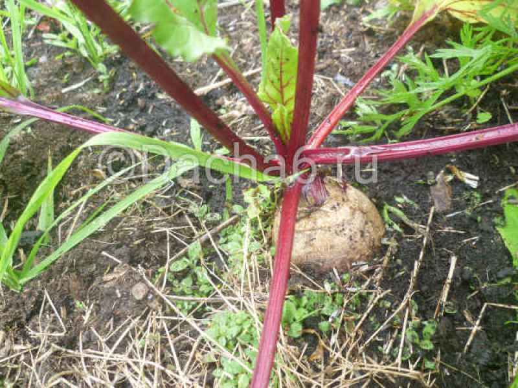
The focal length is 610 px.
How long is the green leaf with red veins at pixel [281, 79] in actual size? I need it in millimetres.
88

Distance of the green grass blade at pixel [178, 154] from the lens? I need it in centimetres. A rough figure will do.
40

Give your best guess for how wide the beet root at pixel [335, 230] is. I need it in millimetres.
70

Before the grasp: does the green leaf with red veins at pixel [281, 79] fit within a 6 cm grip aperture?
yes

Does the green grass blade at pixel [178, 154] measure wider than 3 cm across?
no

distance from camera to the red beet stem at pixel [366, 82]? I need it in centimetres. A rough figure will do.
47

